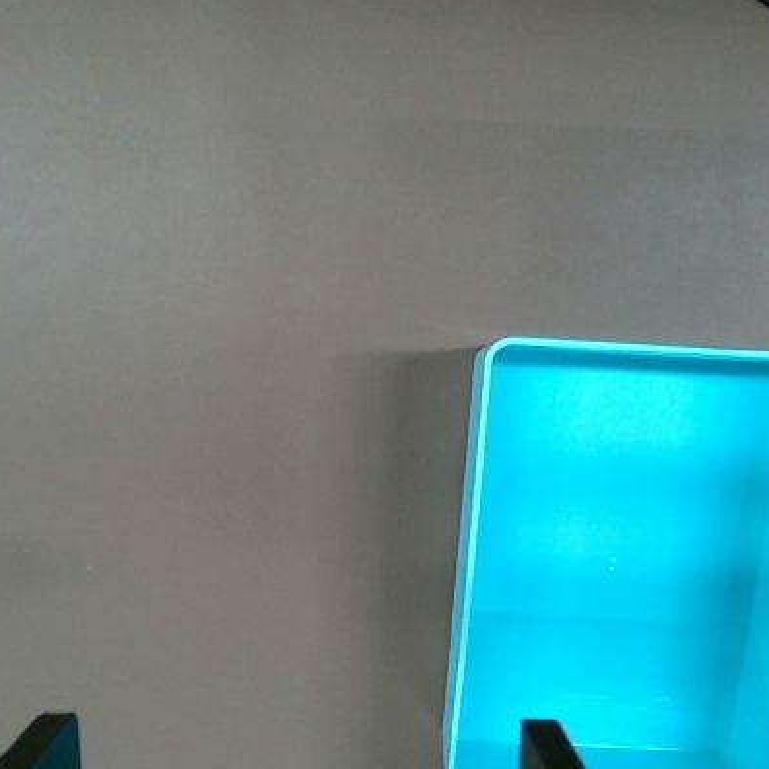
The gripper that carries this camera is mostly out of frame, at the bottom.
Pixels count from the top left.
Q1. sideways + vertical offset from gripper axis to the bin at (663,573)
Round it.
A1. Move 23 centimeters right and 6 centimeters down.

